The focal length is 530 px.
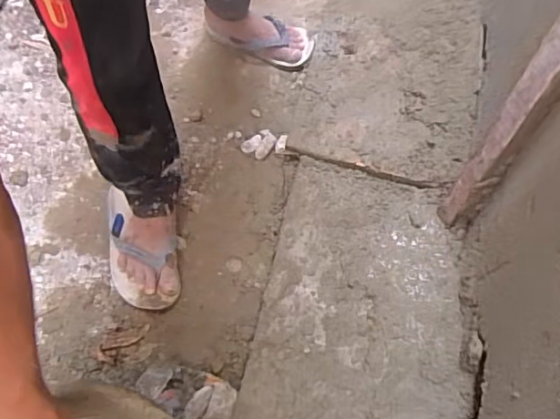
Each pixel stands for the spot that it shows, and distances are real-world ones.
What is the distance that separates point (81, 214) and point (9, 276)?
0.62 m

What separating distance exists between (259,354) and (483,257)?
36.7cm

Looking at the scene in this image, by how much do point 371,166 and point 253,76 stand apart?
0.36 m

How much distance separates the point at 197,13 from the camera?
1294 mm

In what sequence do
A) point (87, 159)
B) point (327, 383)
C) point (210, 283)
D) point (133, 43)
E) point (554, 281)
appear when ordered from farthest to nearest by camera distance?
point (87, 159) → point (210, 283) → point (327, 383) → point (554, 281) → point (133, 43)

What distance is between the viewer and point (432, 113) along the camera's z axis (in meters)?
1.04

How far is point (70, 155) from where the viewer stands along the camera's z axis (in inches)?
39.52

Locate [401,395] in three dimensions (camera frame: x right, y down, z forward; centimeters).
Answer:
(16.7, 26.2, 74.3)

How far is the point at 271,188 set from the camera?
98.2 centimetres

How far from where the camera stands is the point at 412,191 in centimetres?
97.0

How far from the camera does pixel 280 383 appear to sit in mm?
772

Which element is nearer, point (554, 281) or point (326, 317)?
point (554, 281)

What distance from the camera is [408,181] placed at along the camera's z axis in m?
0.98

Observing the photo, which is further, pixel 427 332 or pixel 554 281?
pixel 427 332

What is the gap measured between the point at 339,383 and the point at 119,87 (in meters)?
0.52

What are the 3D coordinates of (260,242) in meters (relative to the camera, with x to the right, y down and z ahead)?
(-0.036, 0.060, 0.927)

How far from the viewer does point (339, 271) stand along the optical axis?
87.7 centimetres

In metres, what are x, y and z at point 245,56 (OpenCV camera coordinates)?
(-0.080, -0.338, 1.175)

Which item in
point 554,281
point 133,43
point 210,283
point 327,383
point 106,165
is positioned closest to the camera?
point 133,43

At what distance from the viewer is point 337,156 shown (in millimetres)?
976

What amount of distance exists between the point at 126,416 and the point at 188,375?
0.14m

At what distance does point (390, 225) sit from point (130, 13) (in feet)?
1.87

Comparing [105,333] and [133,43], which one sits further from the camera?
[105,333]
